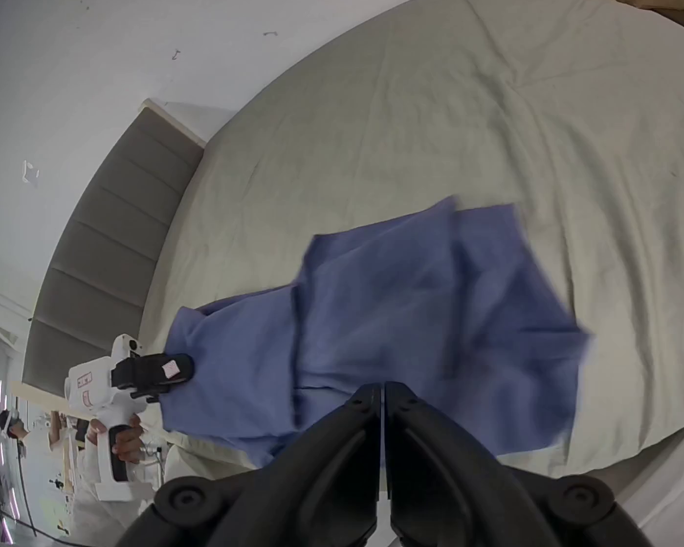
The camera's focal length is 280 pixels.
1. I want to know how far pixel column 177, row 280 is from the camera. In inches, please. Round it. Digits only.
23
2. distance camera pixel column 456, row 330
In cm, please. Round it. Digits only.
17
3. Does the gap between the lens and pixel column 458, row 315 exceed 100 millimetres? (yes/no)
Yes.
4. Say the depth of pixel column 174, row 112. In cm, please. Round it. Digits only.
99
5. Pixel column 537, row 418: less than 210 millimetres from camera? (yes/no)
Yes.
